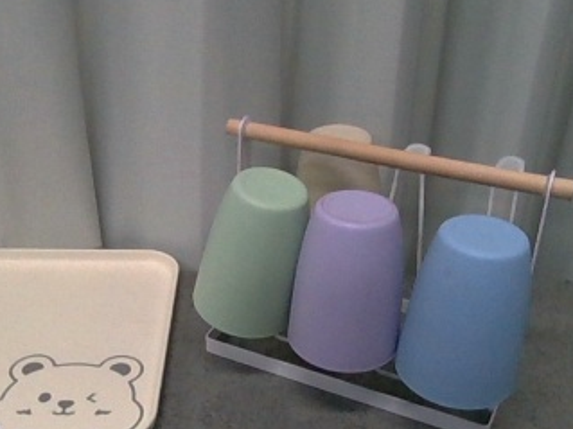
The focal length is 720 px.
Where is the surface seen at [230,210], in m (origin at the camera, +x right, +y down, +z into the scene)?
(-0.039, -0.002, 0.491)

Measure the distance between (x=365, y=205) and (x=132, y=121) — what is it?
10.83 inches

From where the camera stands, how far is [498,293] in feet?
1.396

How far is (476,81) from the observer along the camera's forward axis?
0.667m

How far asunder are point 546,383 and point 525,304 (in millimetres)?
165

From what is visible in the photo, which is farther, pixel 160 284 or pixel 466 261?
pixel 160 284

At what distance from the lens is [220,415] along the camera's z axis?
520 millimetres

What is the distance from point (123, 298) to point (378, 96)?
0.954 ft

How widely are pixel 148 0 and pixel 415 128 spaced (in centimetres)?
26.3

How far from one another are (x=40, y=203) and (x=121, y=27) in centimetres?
18.7

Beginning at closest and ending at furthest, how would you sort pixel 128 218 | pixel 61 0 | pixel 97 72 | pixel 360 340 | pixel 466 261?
pixel 466 261 < pixel 360 340 < pixel 61 0 < pixel 97 72 < pixel 128 218

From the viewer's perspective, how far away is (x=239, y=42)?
23.95 inches

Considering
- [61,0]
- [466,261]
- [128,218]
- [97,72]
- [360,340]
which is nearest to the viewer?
[466,261]

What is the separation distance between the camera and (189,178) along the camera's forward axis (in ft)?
2.184

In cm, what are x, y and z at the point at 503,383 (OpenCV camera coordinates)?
(13.6, 10.7, 45.6)

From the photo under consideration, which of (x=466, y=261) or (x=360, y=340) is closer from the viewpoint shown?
(x=466, y=261)

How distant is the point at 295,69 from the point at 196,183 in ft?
0.446

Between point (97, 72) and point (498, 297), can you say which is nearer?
point (498, 297)

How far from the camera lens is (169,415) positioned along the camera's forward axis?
517 millimetres

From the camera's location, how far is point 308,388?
55.3 centimetres

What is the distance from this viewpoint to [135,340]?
591 millimetres

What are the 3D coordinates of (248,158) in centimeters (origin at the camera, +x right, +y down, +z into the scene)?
(-3.2, -4.6, 60.1)

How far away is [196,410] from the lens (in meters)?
0.524
